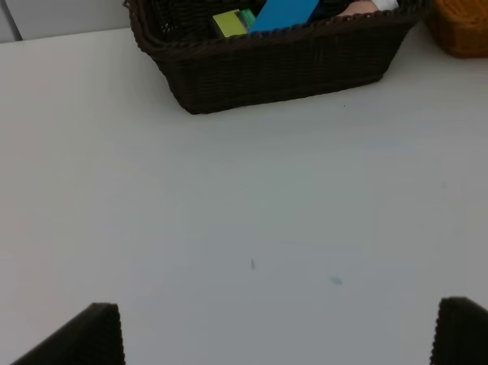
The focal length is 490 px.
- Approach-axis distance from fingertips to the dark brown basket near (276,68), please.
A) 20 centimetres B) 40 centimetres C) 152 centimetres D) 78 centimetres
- B
